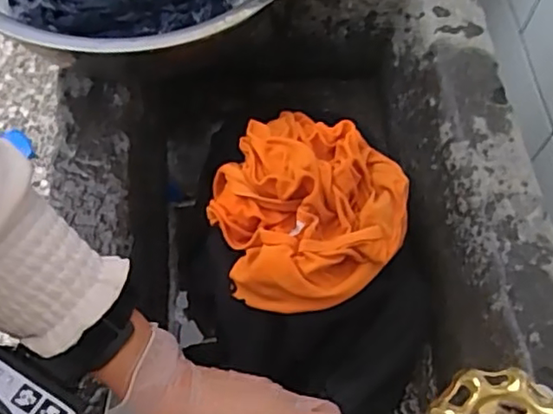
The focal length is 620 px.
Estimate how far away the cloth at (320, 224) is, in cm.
58.0
